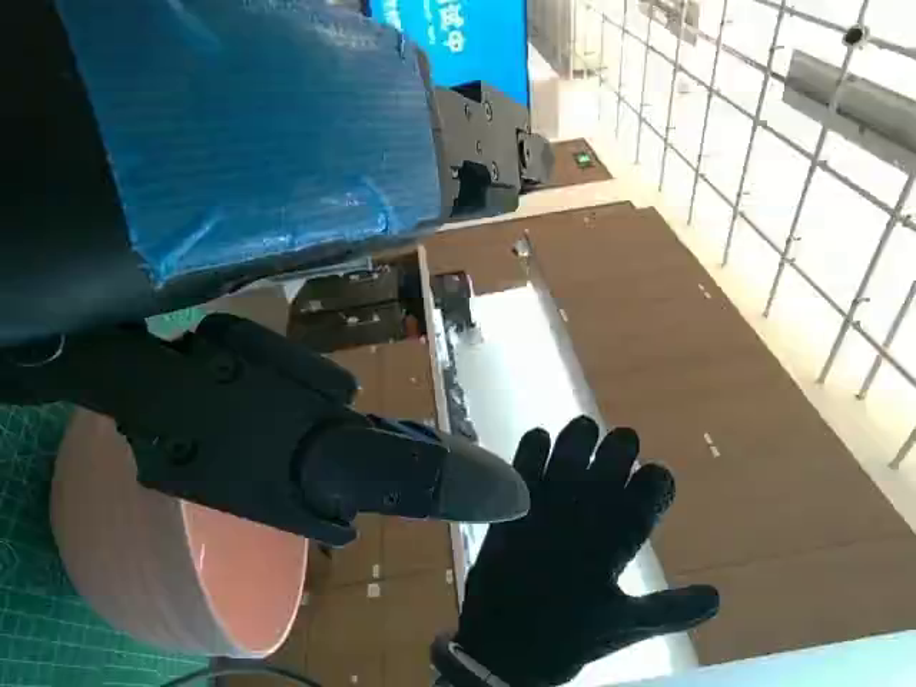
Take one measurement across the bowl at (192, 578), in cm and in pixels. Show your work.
Actual span ≈ 16.7 cm
Opposite edges: (52, 486), (289, 631)
Span in the image = sqrt((289 - 52)^2 + (631 - 486)^2) = 278 px
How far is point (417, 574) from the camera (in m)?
2.068
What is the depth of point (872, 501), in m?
2.072
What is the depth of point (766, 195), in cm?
343.4
